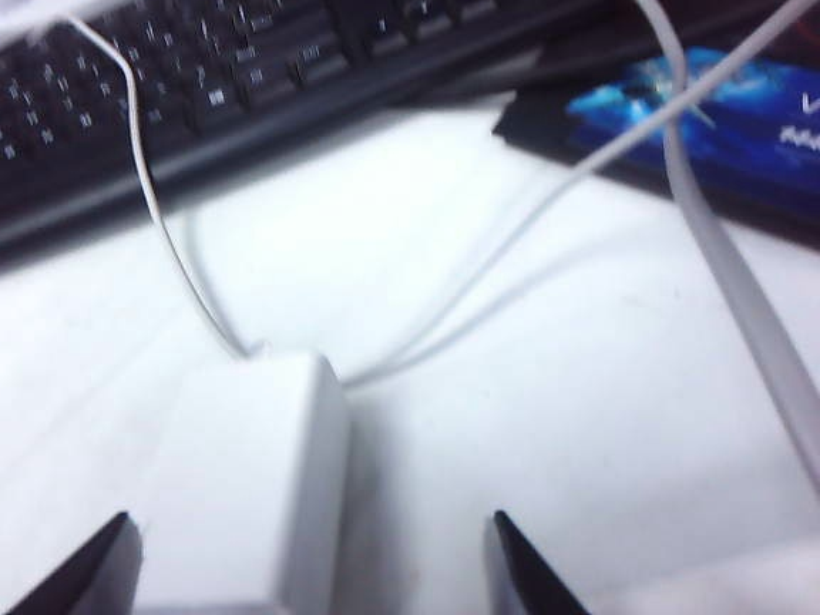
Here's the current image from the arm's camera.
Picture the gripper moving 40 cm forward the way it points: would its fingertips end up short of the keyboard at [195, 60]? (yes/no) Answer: no
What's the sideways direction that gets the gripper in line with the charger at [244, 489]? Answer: left
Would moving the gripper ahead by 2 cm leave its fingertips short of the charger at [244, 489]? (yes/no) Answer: yes
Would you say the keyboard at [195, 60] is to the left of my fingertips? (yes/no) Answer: yes
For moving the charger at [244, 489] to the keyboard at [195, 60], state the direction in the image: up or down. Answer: up
